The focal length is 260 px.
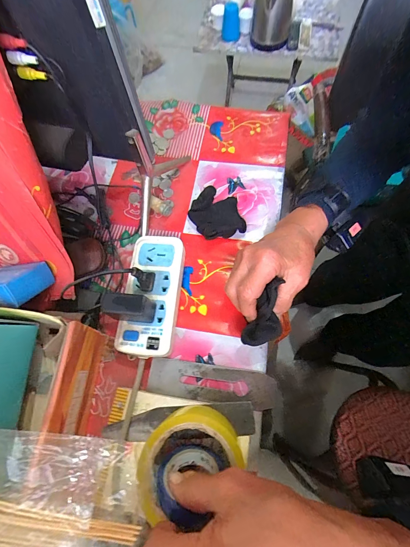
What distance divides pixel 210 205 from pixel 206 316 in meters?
0.177

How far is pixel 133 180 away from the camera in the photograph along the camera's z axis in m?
0.463

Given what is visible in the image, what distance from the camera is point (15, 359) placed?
27.6cm

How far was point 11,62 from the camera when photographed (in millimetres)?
262

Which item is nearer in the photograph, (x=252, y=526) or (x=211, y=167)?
(x=252, y=526)

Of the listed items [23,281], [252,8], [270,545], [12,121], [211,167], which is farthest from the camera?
[252,8]

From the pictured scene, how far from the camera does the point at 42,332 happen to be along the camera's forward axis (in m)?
0.326

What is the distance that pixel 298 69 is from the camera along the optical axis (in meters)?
1.374

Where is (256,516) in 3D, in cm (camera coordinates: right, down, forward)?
(3.4, 16.3, 17.6)

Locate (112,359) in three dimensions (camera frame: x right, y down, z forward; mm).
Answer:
(-127, 118, 358)

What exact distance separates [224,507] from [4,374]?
241 mm

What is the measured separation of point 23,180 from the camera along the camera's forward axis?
276 mm

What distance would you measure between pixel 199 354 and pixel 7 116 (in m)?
0.332

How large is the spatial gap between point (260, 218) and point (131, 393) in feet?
1.026

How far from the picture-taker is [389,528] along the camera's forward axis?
0.186 m

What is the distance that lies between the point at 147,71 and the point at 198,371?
2.075 metres

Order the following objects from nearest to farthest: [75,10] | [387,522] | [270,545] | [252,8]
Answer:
[270,545] < [387,522] < [75,10] < [252,8]

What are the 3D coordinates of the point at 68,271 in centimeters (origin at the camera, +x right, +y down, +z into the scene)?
(-17.8, -0.3, 34.1)

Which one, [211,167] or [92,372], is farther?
[211,167]

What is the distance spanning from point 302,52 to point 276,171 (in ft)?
3.262

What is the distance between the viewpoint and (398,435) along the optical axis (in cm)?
64.2

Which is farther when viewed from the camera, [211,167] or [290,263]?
[211,167]

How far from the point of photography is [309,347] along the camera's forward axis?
1098 millimetres
